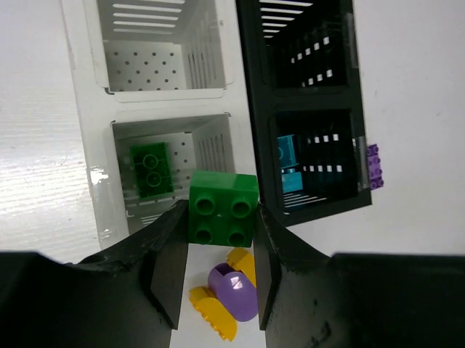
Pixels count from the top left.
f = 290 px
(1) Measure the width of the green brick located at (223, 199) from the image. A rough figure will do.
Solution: 3 centimeters
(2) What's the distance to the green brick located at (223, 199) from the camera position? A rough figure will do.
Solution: 13 centimeters
